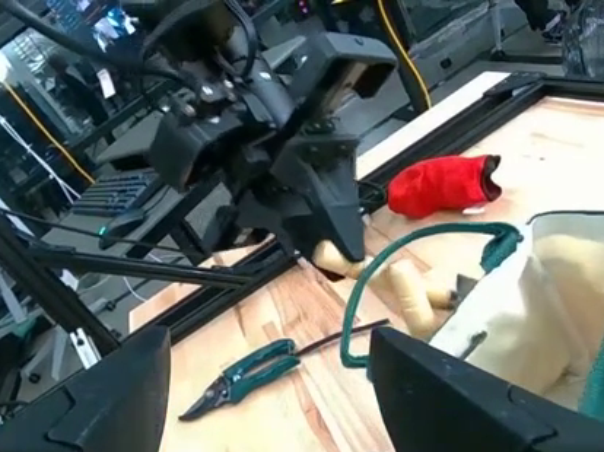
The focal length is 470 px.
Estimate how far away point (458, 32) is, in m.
3.27
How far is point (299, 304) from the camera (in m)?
0.61
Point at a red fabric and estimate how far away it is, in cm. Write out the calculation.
Pixel: (447, 182)
Edge pixels: (388, 196), (490, 174)
Apparent size = sqrt((490 - 388)**2 + (196 - 174)**2) = 104 px
True size ~ 11.9 cm
Distance = focal length * true size / apparent size = 470 * 11.9 / 104 = 53.8 cm
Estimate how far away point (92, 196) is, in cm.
142.1
